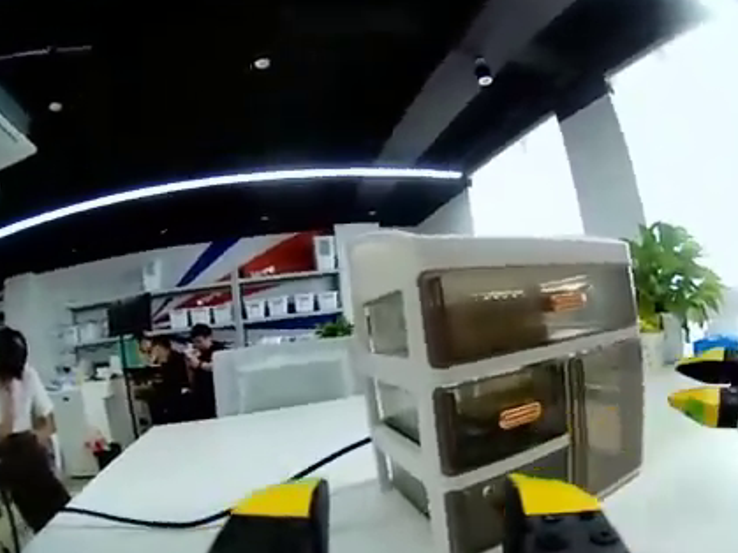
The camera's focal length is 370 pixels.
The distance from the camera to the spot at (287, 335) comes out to 5.02 m.
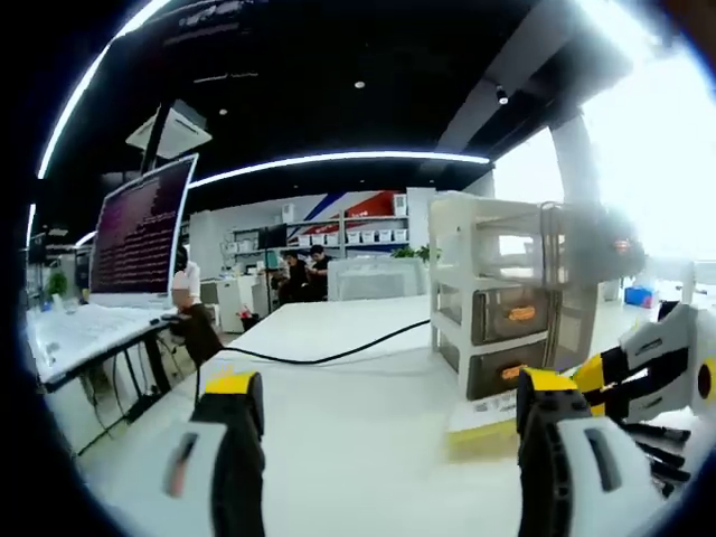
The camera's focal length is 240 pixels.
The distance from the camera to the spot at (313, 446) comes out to 0.18 m.
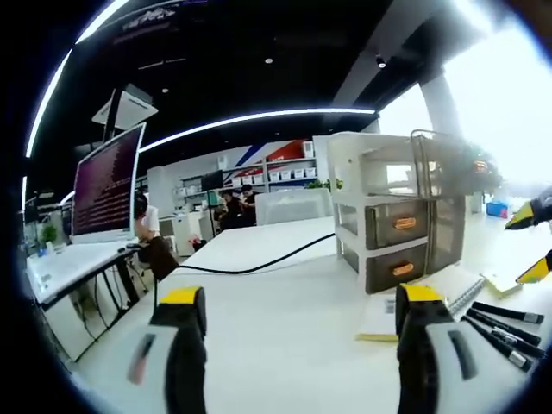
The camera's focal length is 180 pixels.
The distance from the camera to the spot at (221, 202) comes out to 3.72 m.
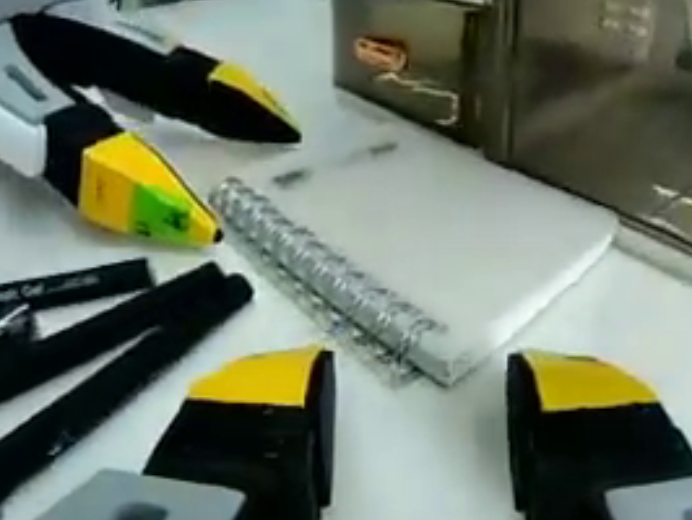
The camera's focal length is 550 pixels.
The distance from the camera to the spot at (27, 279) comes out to 0.15 m.
